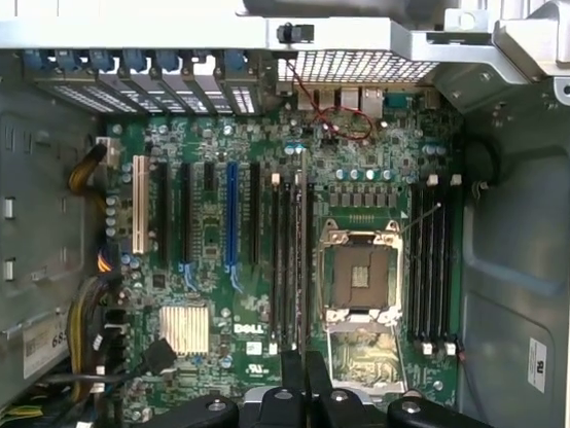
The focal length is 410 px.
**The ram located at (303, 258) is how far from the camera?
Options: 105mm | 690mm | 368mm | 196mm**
368mm

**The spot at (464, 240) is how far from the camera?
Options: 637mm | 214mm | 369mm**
369mm

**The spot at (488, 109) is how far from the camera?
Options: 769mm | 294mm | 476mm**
294mm

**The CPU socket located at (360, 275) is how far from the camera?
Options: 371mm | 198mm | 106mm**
371mm

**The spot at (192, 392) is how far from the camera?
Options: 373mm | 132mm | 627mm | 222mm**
373mm

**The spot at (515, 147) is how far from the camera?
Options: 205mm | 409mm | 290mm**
290mm

